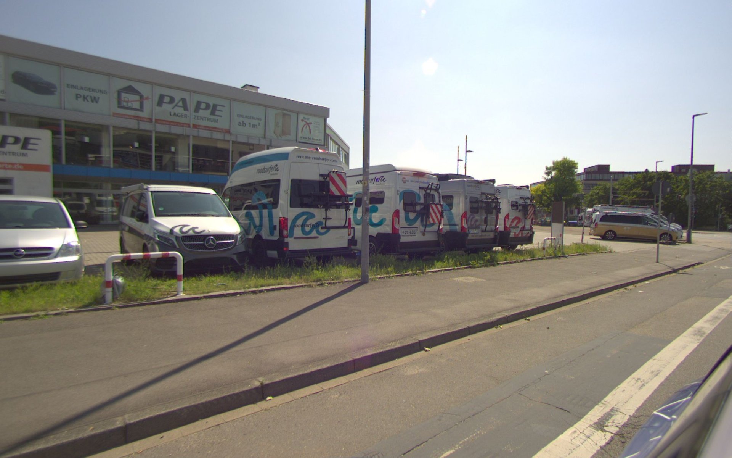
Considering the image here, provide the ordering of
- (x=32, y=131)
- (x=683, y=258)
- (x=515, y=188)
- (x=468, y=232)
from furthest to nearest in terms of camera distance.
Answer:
(x=32, y=131)
(x=683, y=258)
(x=515, y=188)
(x=468, y=232)

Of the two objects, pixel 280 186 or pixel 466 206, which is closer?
pixel 280 186

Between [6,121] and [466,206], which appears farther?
[6,121]

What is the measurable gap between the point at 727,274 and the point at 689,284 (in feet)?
13.0

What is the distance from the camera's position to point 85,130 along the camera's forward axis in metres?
28.5

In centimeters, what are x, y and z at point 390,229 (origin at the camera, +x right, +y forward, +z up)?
(76, 988, -12)

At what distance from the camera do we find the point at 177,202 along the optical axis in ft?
34.6

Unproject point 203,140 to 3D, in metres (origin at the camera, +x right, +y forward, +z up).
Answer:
(-13.16, 31.56, 6.75)

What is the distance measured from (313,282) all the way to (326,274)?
0.53 m

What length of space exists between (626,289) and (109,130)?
2952 centimetres

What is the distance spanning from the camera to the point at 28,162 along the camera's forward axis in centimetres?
2217

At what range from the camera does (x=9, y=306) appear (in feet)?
15.3

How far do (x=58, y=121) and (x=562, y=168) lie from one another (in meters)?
80.8

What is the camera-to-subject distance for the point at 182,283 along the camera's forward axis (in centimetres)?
590

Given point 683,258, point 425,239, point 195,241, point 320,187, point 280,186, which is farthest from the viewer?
point 683,258

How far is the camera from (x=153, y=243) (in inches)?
276

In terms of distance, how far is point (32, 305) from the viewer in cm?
477

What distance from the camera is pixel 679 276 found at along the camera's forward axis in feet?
36.1

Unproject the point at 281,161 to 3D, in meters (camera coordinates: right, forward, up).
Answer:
(-1.83, 8.69, 1.39)

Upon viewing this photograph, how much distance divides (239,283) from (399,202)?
22.0 feet

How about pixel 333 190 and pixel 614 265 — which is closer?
pixel 333 190

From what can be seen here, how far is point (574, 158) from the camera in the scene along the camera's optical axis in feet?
250

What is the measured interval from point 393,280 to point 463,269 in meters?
2.60
